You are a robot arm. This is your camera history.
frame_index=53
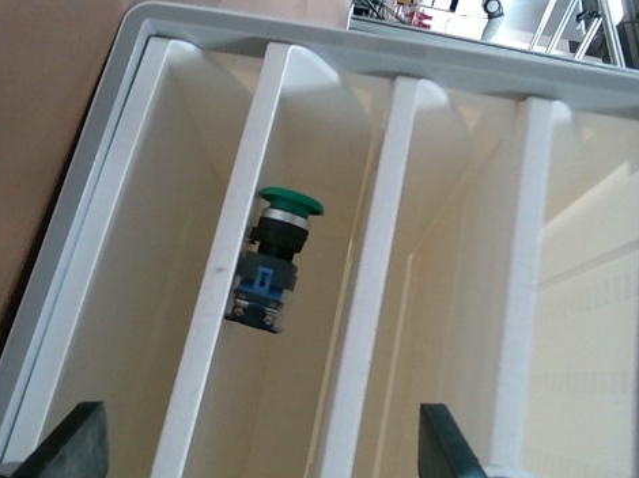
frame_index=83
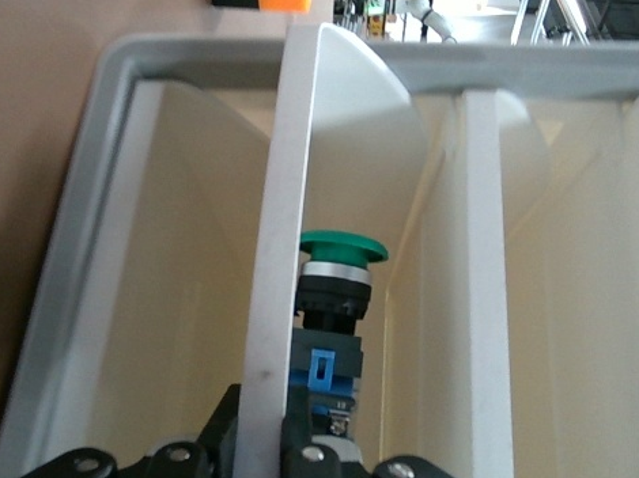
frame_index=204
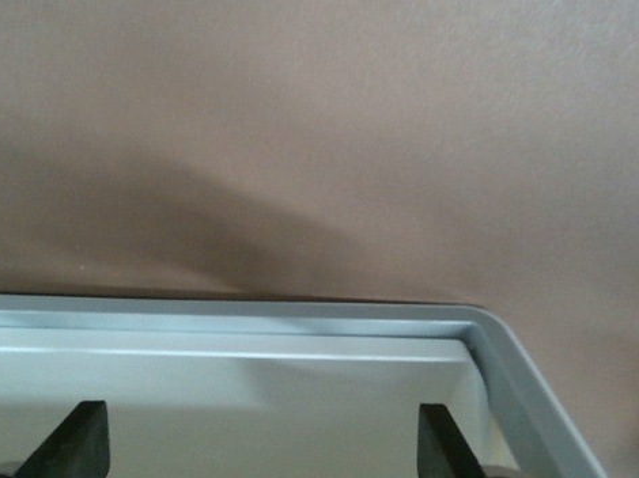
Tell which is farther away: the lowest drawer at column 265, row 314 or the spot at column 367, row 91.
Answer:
the lowest drawer at column 265, row 314
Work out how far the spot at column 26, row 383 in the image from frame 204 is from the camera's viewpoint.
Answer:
about 19.1 centimetres
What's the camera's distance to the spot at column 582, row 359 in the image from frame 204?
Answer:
about 23.9 centimetres
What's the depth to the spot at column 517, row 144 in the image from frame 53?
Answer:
about 27.0 centimetres
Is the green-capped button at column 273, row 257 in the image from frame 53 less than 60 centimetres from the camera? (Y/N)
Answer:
Y
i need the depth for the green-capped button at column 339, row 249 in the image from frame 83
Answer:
about 20.9 centimetres
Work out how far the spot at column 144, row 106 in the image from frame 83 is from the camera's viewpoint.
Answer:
about 20.9 centimetres
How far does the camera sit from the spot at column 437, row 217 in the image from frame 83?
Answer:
about 23.2 centimetres
